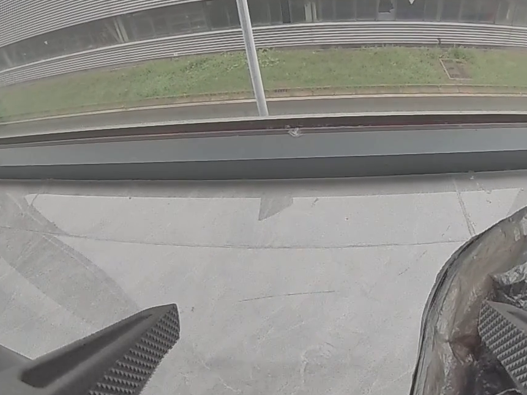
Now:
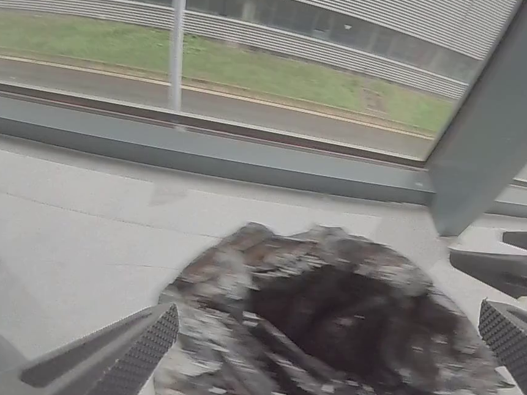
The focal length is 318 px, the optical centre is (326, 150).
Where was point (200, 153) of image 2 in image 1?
[323, 154]
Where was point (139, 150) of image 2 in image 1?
[254, 165]
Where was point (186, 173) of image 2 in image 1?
[311, 181]
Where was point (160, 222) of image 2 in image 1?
[296, 241]
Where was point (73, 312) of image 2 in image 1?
[218, 360]
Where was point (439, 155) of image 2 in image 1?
out of view
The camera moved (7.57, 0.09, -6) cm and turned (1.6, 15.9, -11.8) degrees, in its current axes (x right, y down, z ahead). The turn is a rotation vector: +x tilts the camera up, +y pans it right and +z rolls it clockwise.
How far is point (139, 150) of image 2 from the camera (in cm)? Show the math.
Match in image 1: (254, 165)
Lens distortion: too large to triangulate
Depth by eye ≈ 49.0 cm
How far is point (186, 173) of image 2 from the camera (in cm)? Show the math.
Match in image 1: (311, 181)
Lens distortion: too large to triangulate
Depth by eye ≈ 52.3 cm
